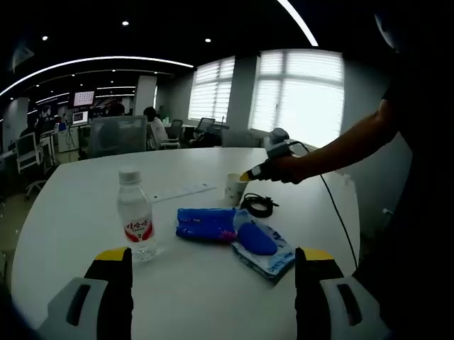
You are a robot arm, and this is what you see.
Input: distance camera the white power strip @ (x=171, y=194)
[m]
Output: 0.451
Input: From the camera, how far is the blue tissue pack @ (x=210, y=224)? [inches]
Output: 12.7
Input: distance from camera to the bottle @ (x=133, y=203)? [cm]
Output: 18.5
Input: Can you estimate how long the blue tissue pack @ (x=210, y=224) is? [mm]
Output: 126
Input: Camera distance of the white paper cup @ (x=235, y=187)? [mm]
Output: 437
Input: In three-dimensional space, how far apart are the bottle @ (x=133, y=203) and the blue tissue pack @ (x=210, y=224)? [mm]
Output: 183
